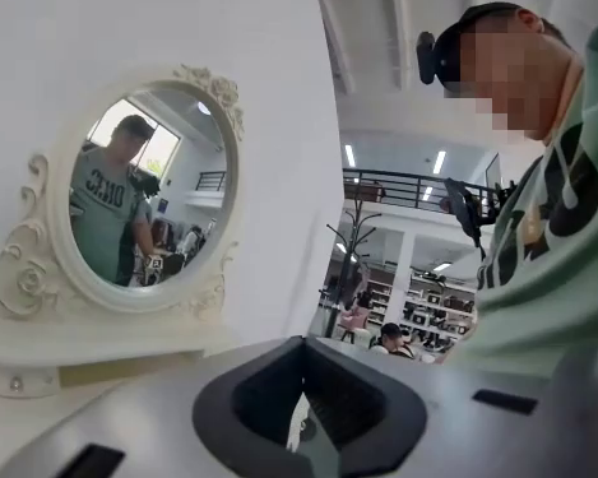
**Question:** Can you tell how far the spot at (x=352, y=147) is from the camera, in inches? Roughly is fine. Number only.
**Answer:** 220

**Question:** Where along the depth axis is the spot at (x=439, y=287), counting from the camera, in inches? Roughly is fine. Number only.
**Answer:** 129

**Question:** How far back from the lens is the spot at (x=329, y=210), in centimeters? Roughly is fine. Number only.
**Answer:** 178

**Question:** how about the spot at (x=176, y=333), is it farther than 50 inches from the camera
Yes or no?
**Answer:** No.

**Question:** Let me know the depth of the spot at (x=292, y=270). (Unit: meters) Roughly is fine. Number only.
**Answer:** 1.25

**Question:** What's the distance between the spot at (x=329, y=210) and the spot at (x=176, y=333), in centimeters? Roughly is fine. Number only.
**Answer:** 155

